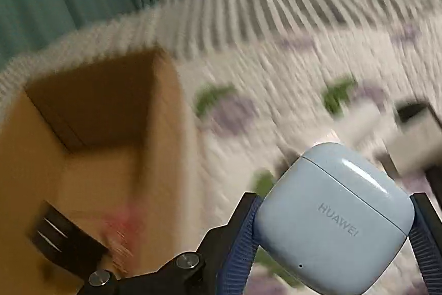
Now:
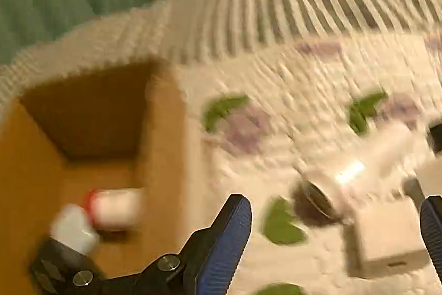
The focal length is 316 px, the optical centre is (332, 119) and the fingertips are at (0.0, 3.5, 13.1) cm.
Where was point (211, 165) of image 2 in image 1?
[203, 147]
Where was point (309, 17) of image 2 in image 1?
[286, 17]
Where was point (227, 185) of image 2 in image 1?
[217, 163]
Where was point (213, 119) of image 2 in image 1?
[203, 107]
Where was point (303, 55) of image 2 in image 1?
[282, 49]
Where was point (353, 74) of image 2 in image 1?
[326, 65]
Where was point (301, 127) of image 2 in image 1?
[281, 110]
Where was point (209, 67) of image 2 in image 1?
[197, 62]
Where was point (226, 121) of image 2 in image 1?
[215, 108]
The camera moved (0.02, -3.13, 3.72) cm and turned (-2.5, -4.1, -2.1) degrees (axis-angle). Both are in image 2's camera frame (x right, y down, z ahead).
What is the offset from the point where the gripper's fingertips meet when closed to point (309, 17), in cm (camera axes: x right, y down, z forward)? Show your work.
In image 1: (286, 17)
Lens distortion: small
With the camera's turn undone = (286, 17) rotated by (2.5, 4.1, 2.1) degrees = (312, 1)
Disparity in y = 1 - 17 = -16 px
Pixels from centre = 1 - 119 = -118 px
Depth = (focal length * move down - pixels from centre * move ahead) / disparity = (316 * (-3.13) - (-118) * 3.72) / (-16) = (-989.08 - (-438.96)) / (-16) = -550.12 / (-16) = 34.4 cm
Right of the camera ≈ -2.5 cm
Down from the camera ≈ -11.6 cm
From the fingertips = (right, down, depth) - fingertips = (-2.5, -11.6, 34.4) - (0.0, 3.5, 13.1) = (-2.5, -15.1, 21.3) cm
Between the fingers? no
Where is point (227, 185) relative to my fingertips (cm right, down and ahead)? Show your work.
In image 1: (217, 163)
Lens distortion: small
With the camera's turn undone = (217, 163) rotated by (2.5, 4.1, 2.1) degrees = (241, 144)
Disparity in y = 144 - 185 = -41 px
Pixels from centre = 144 - 119 = 25 px
Depth = (focal length * move down - pixels from centre * move ahead) / disparity = (316 * (-3.13) - 25 * 3.72) / (-41) = (-989.08 - 93) / (-41) = -1082.08 / (-41) = 26.4 cm
Right of the camera ≈ -9.3 cm
Down from the camera ≈ 5.8 cm
From the fingertips = (right, down, depth) - fingertips = (-9.3, 5.8, 26.4) - (0.0, 3.5, 13.1) = (-9.3, 2.3, 13.3) cm
Between the fingers? no
